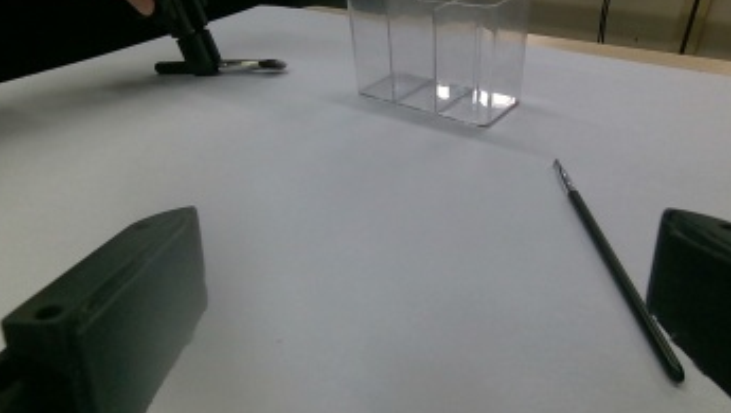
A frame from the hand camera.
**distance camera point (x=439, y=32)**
~306 mm

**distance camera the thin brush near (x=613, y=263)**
~206 mm

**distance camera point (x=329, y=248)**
~242 mm

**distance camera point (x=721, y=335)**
~70 mm

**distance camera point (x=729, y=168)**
~257 mm

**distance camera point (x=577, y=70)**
~393 mm

